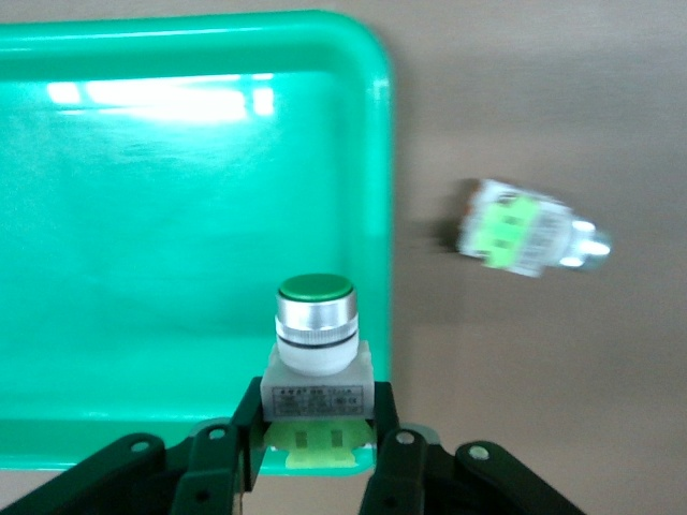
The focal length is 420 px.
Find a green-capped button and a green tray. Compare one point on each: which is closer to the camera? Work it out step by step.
Green-capped button: pixel (313, 287), depth ≈ 13.8 cm
Green tray: pixel (194, 161), depth ≈ 21.1 cm
Comparison: 13.8 < 21.1
Answer: green-capped button
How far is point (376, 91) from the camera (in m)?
0.171
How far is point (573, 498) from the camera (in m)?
0.295
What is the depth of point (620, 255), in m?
0.223
